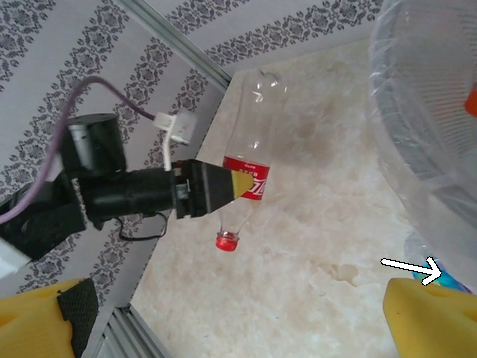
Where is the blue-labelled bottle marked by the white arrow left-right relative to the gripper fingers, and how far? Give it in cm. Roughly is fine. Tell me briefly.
Looks like 19 cm right.

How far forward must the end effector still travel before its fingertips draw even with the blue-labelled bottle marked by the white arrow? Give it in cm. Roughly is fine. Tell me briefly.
14 cm in the pointing direction.

